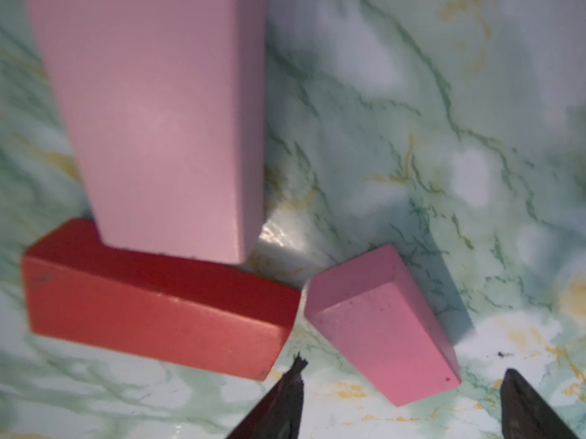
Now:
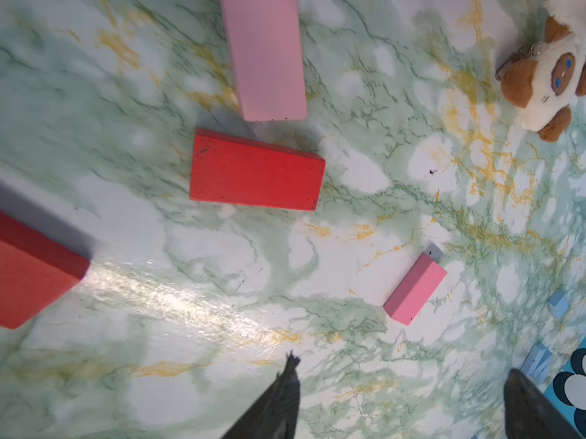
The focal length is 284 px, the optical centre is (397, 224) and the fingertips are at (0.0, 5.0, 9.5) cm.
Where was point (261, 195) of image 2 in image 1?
[160, 350]
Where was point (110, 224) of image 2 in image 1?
out of view
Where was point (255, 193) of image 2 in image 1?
[148, 345]
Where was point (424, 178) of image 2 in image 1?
[483, 358]
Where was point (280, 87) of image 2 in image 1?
[180, 214]
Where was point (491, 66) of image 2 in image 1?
out of view
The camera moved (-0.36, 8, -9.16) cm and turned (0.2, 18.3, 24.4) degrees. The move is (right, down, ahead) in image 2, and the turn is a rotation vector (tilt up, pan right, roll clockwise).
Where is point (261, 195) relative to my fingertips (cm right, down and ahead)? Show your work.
In image 1: (160, 350)
Lens distortion: small
Without the rotation = (160, 350) rotated by (-0.2, -18.3, -24.4) degrees = (66, 543)
Shift in y = 543 - 195 = 348 px
Pixels from centre = 543 - 224 = 319 px
Depth = (focal length · move down - pixels from centre · move ahead) / shift = (284 · 8 - 319 · (-9.16)) / 348 = (2272 - (-2922.04)) / 348 = 5194.04 / 348 = 14.9 cm
Right of the camera = (x - centre x) · depth / focal length = (261 - 397) · 14.9 / 284 = -7.1 cm
Down from the camera = (y - centre y) · depth / focal length = (195 - 224) · 14.9 / 284 = -1.5 cm
From the fingertips = (right, down, depth) - fingertips = (-7.1, -1.5, 14.9) - (0.0, 5.0, 9.5) = (-7.1, -6.5, 5.4) cm
Between the fingers? no
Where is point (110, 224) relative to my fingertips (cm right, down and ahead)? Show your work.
In image 1: out of view, so can't triangulate
Estimated depth ≈ 13.1 cm
Right of the camera = (x - centre x) · depth / focal length = (110 - 397) · 13.1 / 284 = -13.2 cm
Down from the camera = (y - centre y) · depth / focal length = (224 - 224) · 13.1 / 284 = 0.0 cm
From the fingertips = (right, down, depth) - fingertips = (-13.2, 0.0, 13.1) - (0.0, 5.0, 9.5) = (-13.2, -5.0, 3.6) cm
Between the fingers? no
